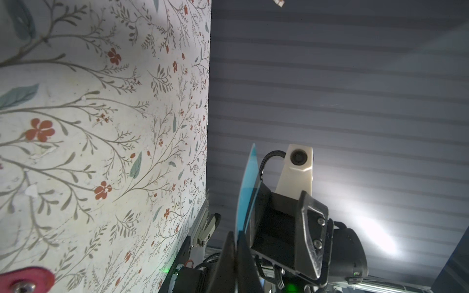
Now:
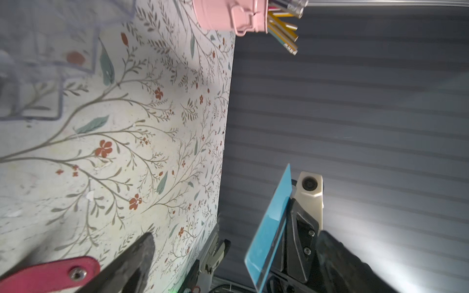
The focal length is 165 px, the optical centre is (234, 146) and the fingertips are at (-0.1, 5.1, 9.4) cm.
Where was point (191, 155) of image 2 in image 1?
[169, 132]
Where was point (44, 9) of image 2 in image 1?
out of view
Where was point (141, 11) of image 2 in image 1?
out of view
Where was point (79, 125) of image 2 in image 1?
out of view
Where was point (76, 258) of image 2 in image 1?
[18, 271]
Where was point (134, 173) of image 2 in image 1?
[95, 158]
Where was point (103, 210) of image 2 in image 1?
[56, 205]
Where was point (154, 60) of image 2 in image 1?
[100, 9]
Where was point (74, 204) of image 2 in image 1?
[7, 204]
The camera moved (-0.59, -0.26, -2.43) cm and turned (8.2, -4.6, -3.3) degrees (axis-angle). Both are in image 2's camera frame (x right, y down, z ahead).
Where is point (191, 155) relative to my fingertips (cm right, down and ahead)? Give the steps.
Match in image 1: (169, 132)
Lens distortion: small
Without the rotation = (169, 132) rotated by (-8.2, 4.6, 3.3) degrees = (184, 152)
Disparity in x = 184 - 191 = -7 px, too small to triangulate
Estimated depth ≈ 32.5 cm
Right of the camera ≈ -8.6 cm
Down from the camera ≈ 1.6 cm
Offset = (right, down, depth) - fingertips = (-8.6, 1.6, 32.5) - (-0.1, 5.1, 9.4) = (-8.5, -3.5, 23.1) cm
Between the fingers? no
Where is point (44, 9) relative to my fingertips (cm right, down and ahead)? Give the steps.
Match in image 1: out of view, so can't triangulate
Estimated depth ≈ 9.9 cm
Right of the camera ≈ -11.4 cm
Down from the camera ≈ -7.8 cm
Offset = (right, down, depth) - fingertips = (-11.4, -7.8, 9.9) - (-0.1, 5.1, 9.4) = (-11.3, -12.9, 0.5) cm
Between the fingers? no
